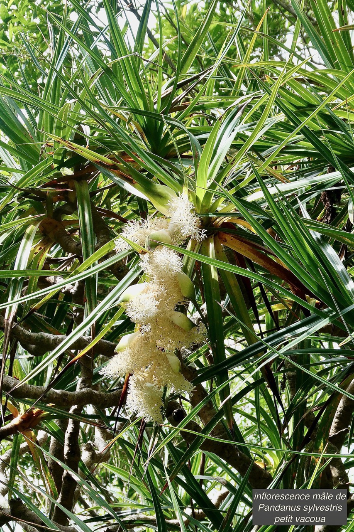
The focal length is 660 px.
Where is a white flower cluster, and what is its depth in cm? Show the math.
Position in the image: (158, 314)
Endpoints: (145, 416), (174, 200)
Size in the image = √((174 - 145)² + (416 - 200)²) = 218 px
Real size ≈ 33.0 cm
Depth = focal length · real size / size in the image = 660 · 33.0 / 218 = 99.9 cm
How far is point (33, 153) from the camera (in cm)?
148.6
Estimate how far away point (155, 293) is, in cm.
99.6
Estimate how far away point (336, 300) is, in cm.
106.9
